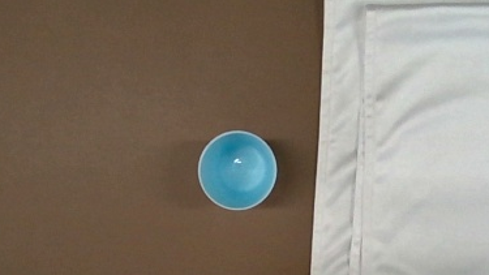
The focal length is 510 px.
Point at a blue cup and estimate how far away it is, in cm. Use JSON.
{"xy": [236, 167], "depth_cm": 56.9}
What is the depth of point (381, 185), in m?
0.56
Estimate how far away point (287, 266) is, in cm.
58.0
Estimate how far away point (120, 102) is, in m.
0.57
